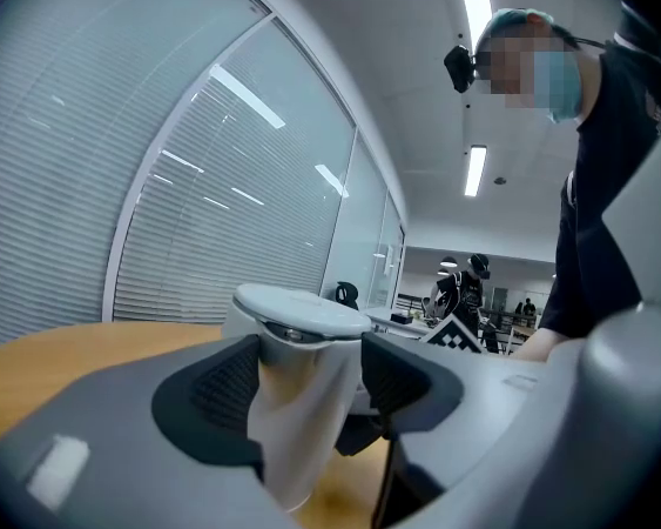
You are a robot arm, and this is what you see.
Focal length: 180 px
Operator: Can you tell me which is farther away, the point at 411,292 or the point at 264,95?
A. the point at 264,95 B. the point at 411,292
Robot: B
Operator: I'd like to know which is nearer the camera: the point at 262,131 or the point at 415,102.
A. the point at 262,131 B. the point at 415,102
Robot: A
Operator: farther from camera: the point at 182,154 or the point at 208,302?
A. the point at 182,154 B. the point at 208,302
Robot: B
